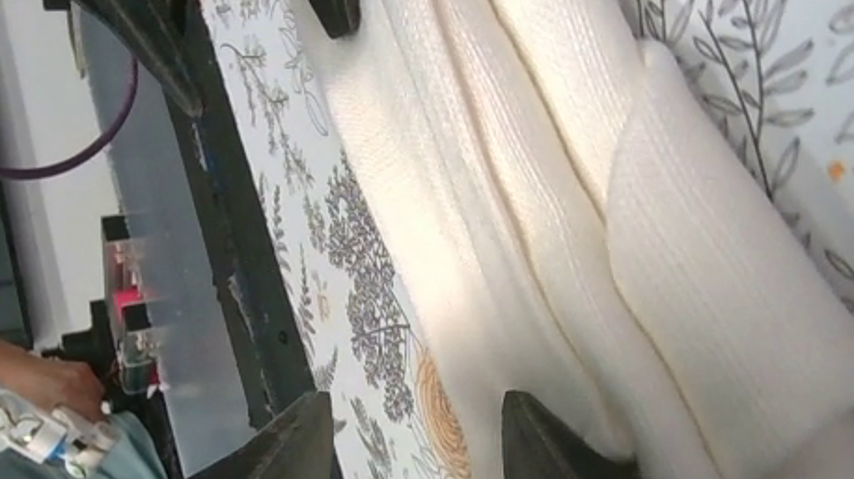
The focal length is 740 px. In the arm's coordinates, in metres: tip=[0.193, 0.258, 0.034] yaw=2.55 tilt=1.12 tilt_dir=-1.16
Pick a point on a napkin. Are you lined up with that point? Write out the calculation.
Napkin: pixel (610, 198)
Where the gripper would land if lowered straight down: (481, 394)
Error right in the picture ≈ 0.037 m
Error up in the picture ≈ 0.049 m
Picture right, in the arm's axes = (cos(yaw), sin(yaw)) = (cos(2.55), sin(2.55)) = (-0.830, 0.558)
Picture up, in the arm's axes = (-sin(yaw), cos(yaw)) = (-0.558, -0.830)
Move = error right × picture right + error up × picture up = 0.037 × (-0.830, 0.558) + 0.049 × (-0.558, -0.830) = (-0.058, -0.020) m
Target = tip + move = (0.193, 0.258) + (-0.058, -0.020) = (0.135, 0.238) m
Length of the move = √((-0.058)² + (-0.020)²) = 0.061 m
Lined up (within 0.02 m)? 0.061 ≥ 0.02, so no
